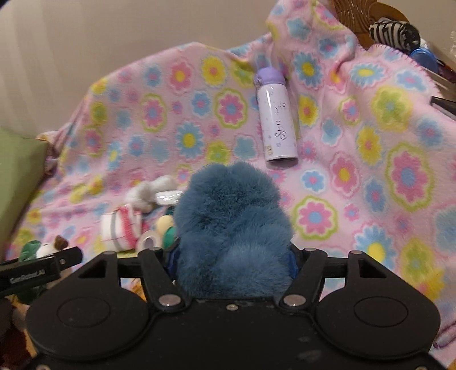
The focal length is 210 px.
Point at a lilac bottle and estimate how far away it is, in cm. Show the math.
Location: (278, 127)
Opposite edges: (259, 115), (290, 111)
Size in pixels = √((290 − 259)² + (115 − 111)²) = 31 px
Actual size ≈ 5.9 cm
Depth = focal length × actual size ÷ size in pixels = 210 × 5.9 ÷ 31 = 40.0 cm
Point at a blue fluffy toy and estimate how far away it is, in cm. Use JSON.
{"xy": [235, 230], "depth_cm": 11.1}
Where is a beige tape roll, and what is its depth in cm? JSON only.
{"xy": [149, 239], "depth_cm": 29.8}
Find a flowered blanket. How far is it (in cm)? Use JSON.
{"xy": [371, 184], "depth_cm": 24.7}
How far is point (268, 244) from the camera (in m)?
0.105
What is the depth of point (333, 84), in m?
0.311
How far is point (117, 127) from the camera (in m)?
0.425
